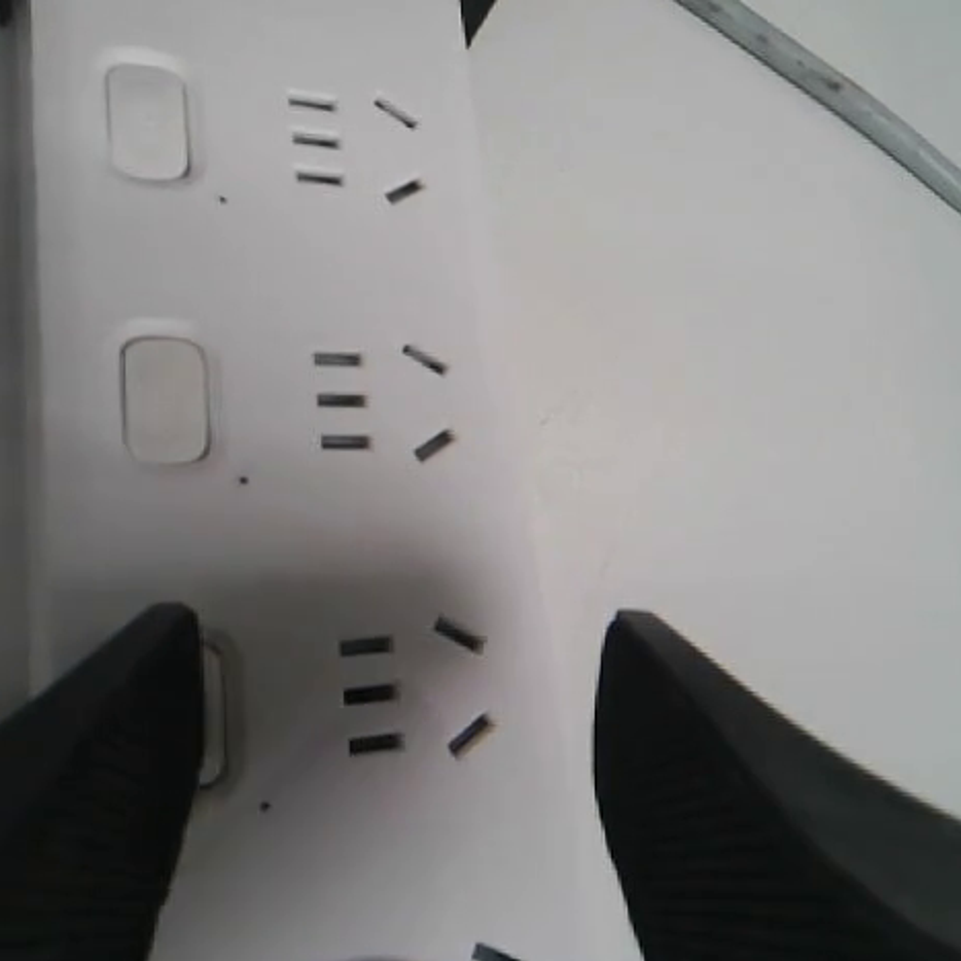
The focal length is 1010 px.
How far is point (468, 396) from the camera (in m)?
0.161
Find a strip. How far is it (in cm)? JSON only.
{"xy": [328, 515], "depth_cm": 14.7}
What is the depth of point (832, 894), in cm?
6.3
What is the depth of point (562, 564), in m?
0.197
